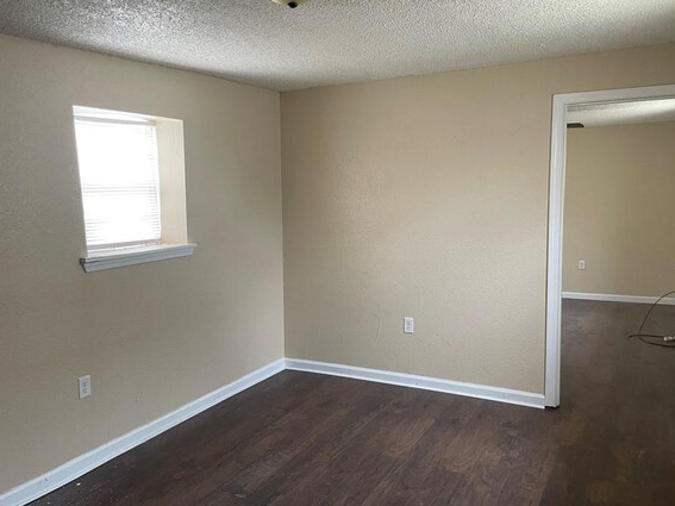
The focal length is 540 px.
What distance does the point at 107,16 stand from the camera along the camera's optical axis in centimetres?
233

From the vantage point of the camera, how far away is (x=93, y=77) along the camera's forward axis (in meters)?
2.89

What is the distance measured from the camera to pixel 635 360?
4532 millimetres

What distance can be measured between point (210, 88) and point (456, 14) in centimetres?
182

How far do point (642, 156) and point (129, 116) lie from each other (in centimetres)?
613

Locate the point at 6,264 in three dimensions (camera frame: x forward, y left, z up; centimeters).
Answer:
(253, 152, -6)

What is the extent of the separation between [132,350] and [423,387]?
6.68 feet

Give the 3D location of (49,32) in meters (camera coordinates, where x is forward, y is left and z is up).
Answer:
(2.52, 1.32, 1.01)

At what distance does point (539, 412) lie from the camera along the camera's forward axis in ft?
11.5

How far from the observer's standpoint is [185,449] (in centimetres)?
309

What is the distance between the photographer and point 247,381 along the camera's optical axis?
407 cm

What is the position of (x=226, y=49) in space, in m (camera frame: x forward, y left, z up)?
(2.93, 0.59, 1.09)

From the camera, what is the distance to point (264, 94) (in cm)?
414

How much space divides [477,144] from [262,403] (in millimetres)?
2292

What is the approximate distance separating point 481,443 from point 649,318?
3.94 m

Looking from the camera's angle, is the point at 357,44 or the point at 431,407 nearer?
the point at 357,44

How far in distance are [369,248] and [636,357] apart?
255cm

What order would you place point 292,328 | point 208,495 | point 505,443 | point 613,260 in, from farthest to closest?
point 613,260, point 292,328, point 505,443, point 208,495

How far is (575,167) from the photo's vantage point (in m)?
7.10

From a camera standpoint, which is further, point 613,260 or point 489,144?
point 613,260

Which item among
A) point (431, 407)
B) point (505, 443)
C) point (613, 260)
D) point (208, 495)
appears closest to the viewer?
point (208, 495)

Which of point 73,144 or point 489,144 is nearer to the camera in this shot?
point 73,144

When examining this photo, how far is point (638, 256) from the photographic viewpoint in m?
6.78
